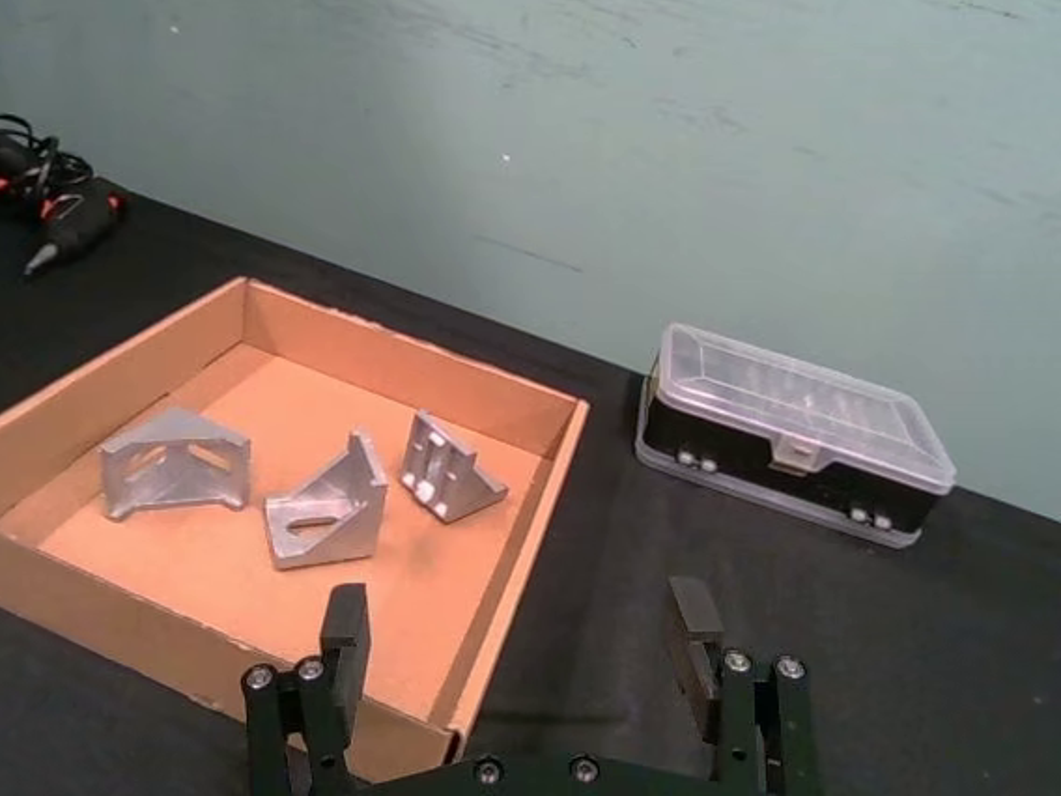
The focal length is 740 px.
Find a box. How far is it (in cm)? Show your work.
Pixel: (187, 563)
Opposite edges: (3, 413), (516, 605)
Size in the image = √((516 − 3)² + (605 − 413)²) = 548 px
True size ≈ 20.1 cm
Depth = focal length × true size ÷ size in the image = 740 × 20.1 ÷ 548 = 27.1 cm
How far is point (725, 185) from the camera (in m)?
0.68
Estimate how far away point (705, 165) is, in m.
0.68
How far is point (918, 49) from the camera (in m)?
0.59
